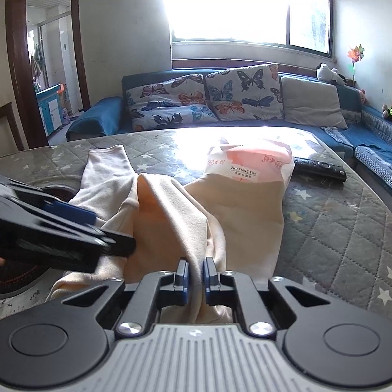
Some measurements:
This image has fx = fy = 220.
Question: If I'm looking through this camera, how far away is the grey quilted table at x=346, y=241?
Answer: Approx. 0.230 m.

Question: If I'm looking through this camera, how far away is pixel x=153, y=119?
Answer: Approx. 1.445 m.

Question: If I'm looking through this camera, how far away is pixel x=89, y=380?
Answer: Approx. 0.032 m.

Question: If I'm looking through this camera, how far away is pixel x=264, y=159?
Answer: Approx. 0.286 m.

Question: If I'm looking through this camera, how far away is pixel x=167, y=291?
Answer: Approx. 0.089 m.

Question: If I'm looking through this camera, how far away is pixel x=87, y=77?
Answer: Approx. 1.643 m.

